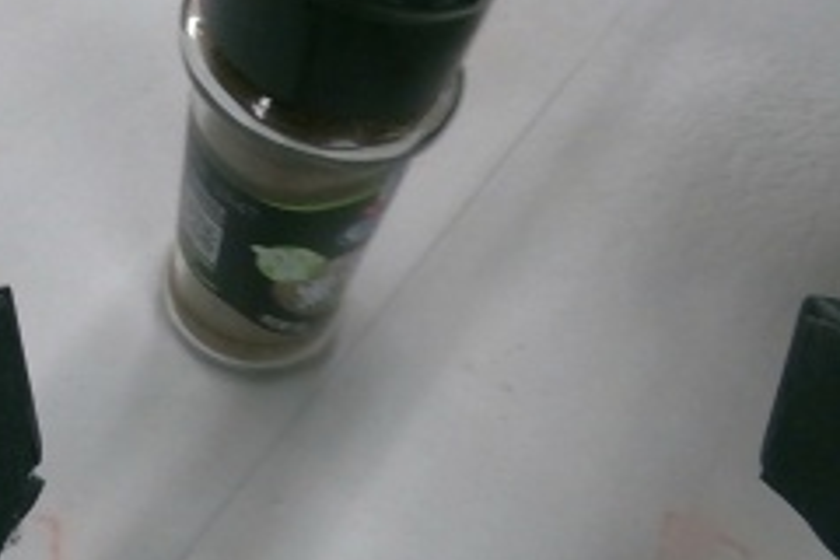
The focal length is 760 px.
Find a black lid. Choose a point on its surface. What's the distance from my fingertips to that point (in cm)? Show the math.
Where the fingertips would meet: pixel (387, 359), depth ~ 10.8 cm
Black lid: pixel (344, 40), depth ~ 8.9 cm
Ahead = object depth - fingertip depth = 8.9 - 10.8 = -1.9 cm
Right of the fingertips ~ -0.6 cm
Down from the fingertips ~ -3.7 cm
Distance = sqrt(ahead**2 + right**2 + down**2) = sqrt((-1.9)**2 + (-0.6)**2 + (-3.7)**2) = 4.2 cm
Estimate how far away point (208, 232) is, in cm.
13.1
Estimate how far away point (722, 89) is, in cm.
26.0
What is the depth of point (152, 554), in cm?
15.0
